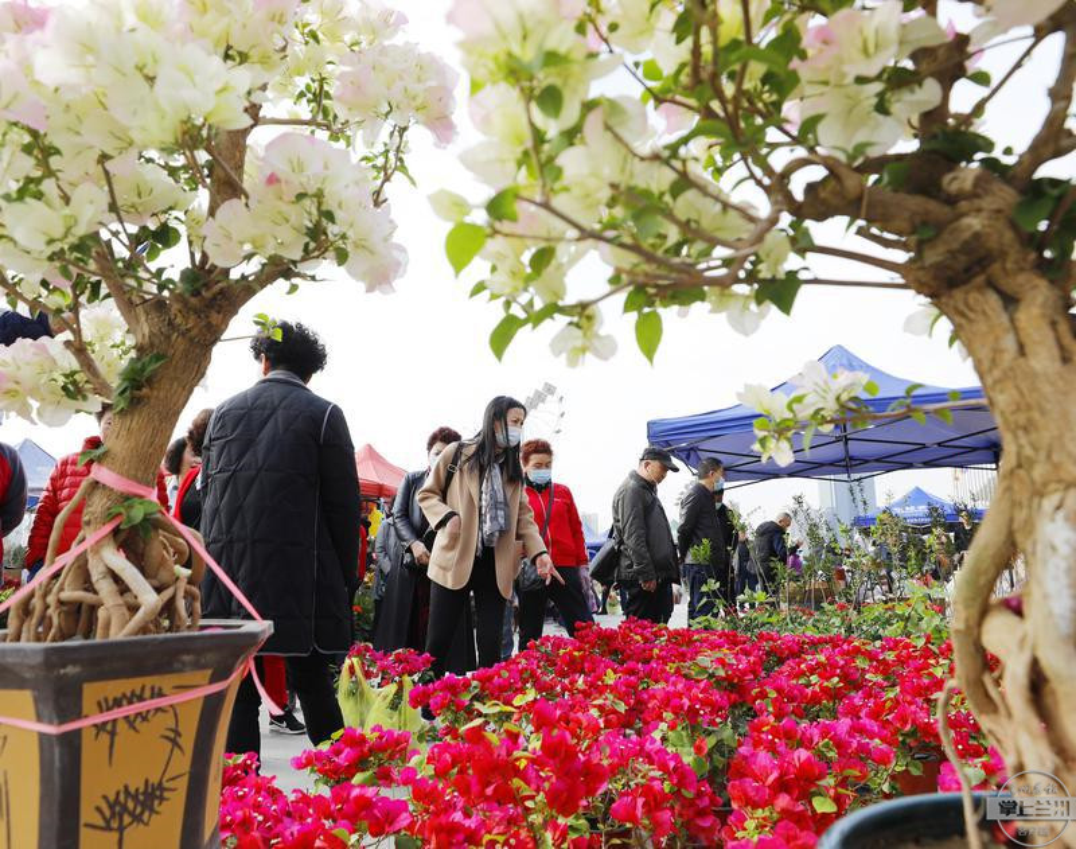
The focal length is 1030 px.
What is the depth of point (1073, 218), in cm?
184.2
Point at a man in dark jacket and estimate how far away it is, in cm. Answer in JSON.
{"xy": [283, 524], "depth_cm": 359.4}
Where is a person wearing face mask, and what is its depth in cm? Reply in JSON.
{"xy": [480, 530], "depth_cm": 468.0}
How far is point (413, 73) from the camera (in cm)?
253.0
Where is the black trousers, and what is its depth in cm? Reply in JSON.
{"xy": [457, 610], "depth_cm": 463.9}
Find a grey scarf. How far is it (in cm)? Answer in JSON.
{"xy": [492, 507], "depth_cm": 465.4}
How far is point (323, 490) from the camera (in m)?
3.709
